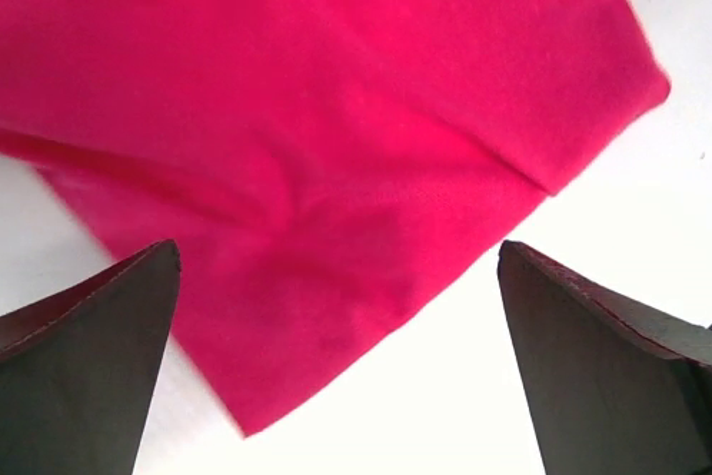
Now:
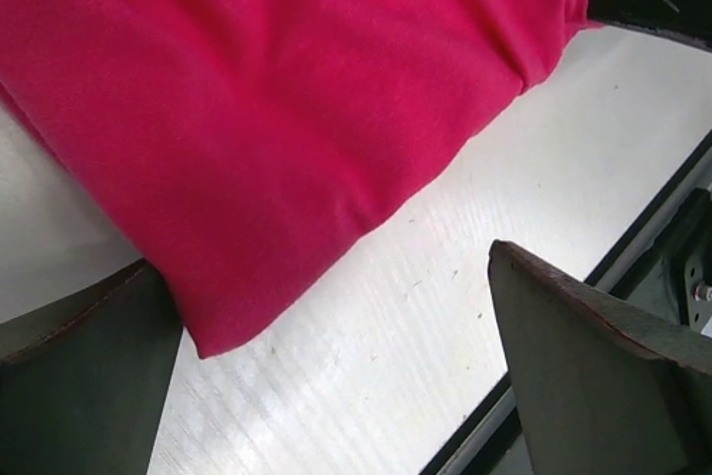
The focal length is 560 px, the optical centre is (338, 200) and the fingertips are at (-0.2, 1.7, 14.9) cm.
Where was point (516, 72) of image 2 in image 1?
[534, 184]
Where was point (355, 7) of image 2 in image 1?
[359, 166]
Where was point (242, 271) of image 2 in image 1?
[270, 373]
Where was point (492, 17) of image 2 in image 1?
[493, 149]
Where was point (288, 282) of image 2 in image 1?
[314, 377]
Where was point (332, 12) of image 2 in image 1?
[339, 173]
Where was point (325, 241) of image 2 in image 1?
[345, 345]
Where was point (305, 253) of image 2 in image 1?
[326, 356]
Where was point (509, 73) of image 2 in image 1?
[527, 186]
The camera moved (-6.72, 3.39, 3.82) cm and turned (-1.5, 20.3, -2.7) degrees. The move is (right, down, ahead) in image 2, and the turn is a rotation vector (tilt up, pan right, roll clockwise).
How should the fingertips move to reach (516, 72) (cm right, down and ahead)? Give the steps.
Match in image 1: (534, 184)
Lens distortion: small
Corrected for the turn = (534, 184) rotated by (1.5, -20.3, 2.7) degrees = (329, 175)
Disparity in x = 329 − 516 = -187 px
Pixels from centre = 329 − 338 = -9 px
Depth = (focal length × move right − pixels from centre × move ahead) ÷ disparity = (560 × (-6.72) − (-9) × 3.82) ÷ (-187) = (-3763.2 − (-34.38)) ÷ (-187) = -3728.82 ÷ (-187) = 19.9 cm
Right of the camera = (x − centre x) × depth ÷ focal length = (516 − 338) × 19.9 ÷ 560 = 6.3 cm
Down from the camera = (y − centre y) × depth ÷ focal length = (72 − 200) × 19.9 ÷ 560 = -4.5 cm
From the fingertips = (right, down, depth) − fingertips = (6.3, -4.5, 19.9) − (-0.2, 1.7, 14.9) = (6.5, -6.2, 5.0) cm
Between the fingers? no
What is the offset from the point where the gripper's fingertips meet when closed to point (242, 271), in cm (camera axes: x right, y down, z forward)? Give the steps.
Match in image 1: (270, 373)
Lens distortion: small
Corrected for the turn = (270, 373) rotated by (1.5, -20.3, 2.7) degrees = (42, 368)
Disparity in x = 42 − 242 = -200 px
Pixels from centre = 42 − 338 = -296 px
Depth = (focal length × move right − pixels from centre × move ahead) ÷ disparity = (560 × (-6.72) − (-296) × 3.82) ÷ (-200) = (-3763.2 − (-1130.72)) ÷ (-200) = -2632.48 ÷ (-200) = 13.2 cm
Right of the camera = (x − centre x) × depth ÷ focal length = (242 − 338) × 13.2 ÷ 560 = -2.3 cm
Down from the camera = (y − centre y) × depth ÷ focal length = (271 − 200) × 13.2 ÷ 560 = 1.7 cm
From the fingertips = (right, down, depth) − fingertips = (-2.3, 1.7, 13.2) − (-0.2, 1.7, 14.9) = (-2.1, 0.0, -1.7) cm
Between the fingers? maybe
